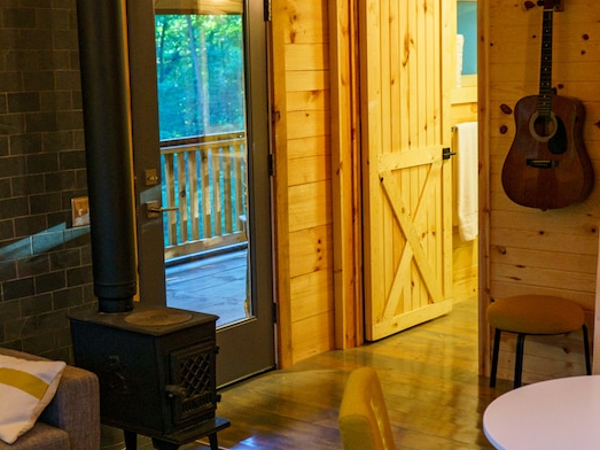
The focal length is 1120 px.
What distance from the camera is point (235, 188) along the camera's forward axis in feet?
16.8

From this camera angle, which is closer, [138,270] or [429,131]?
[138,270]

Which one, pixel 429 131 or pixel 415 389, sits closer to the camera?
pixel 415 389

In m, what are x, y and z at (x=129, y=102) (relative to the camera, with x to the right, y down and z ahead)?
(-0.69, -0.49, 4.55)

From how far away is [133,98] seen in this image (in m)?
4.57

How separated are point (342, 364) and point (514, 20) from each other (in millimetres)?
1844

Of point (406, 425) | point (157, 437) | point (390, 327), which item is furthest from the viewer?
point (390, 327)

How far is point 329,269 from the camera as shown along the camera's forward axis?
225 inches

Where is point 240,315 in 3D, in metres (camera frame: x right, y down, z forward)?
(-0.28, 0.42, 5.24)

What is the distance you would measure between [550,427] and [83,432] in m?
1.59

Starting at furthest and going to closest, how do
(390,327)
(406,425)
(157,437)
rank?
(390,327) > (406,425) > (157,437)

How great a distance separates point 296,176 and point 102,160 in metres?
1.61

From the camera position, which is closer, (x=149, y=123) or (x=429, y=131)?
(x=149, y=123)

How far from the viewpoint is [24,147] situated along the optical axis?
4.20 metres

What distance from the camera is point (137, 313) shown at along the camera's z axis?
3.95 m

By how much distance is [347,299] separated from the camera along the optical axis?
5761mm

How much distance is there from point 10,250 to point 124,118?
2.21ft

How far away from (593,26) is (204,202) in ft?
5.98

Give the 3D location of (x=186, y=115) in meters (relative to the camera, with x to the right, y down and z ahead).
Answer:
(-0.49, -0.47, 4.86)

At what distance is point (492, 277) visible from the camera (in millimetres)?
5145

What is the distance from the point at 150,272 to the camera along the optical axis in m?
4.72

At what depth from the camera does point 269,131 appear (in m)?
5.25

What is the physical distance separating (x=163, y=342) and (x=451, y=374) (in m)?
2.01
